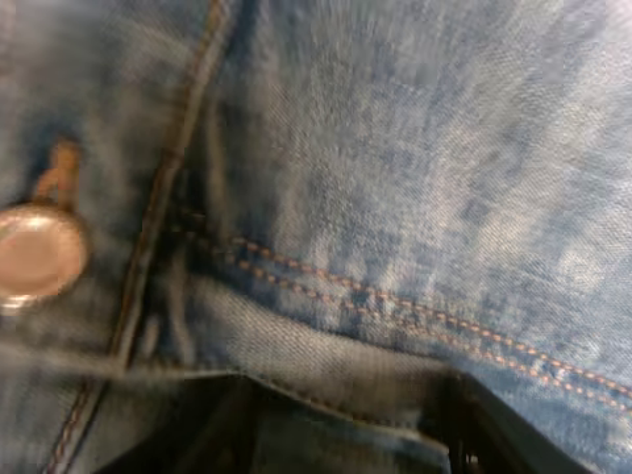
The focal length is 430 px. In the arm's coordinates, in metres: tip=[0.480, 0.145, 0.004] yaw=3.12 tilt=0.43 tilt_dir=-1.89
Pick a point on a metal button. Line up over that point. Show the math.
Metal button: pixel (21, 253)
Spot straight below the gripper: (349, 389)
Gap right in the image ≈ -0.070 m
Gap up in the image ≈ 0.031 m
Image right, in the arm's axes = (cos(yaw), sin(yaw)) = (cos(3.12), sin(3.12)) = (-1.000, 0.022)
Image up, in the arm's axes = (-sin(yaw), cos(yaw)) = (-0.022, -1.000)
Move = gap right * image right + gap up * image up = -0.070 * (-1.000, 0.022) + 0.031 * (-0.022, -1.000) = (0.069, -0.033) m
Target = tip + move = (0.480, 0.145) + (0.069, -0.033) = (0.549, 0.112) m
Distance to move = sqrt(0.069^2 + (-0.033)^2) = 0.076 m
Lined up before moving (within 0.02 m)? 0.076 >= 0.02, so no
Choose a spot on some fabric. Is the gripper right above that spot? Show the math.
Fabric: pixel (485, 198)
Spot straight below the gripper: (349, 389)
Gap right in the image ≈ 0.034 m
Gap up in the image ≈ 0.044 m
Image right, in the arm's axes = (cos(yaw), sin(yaw)) = (cos(3.12), sin(3.12)) = (-1.000, 0.022)
Image up, in the arm's axes = (-sin(yaw), cos(yaw)) = (-0.022, -1.000)
Move = gap right * image right + gap up * image up = 0.034 * (-1.000, 0.022) + 0.044 * (-0.022, -1.000) = (-0.035, -0.043) m
Target = tip + move = (0.480, 0.145) + (-0.035, -0.043) = (0.445, 0.102) m
Distance to move = sqrt((-0.035)^2 + (-0.043)^2) = 0.055 m
Lined up (within 0.02 m)? 0.055 >= 0.02, so no
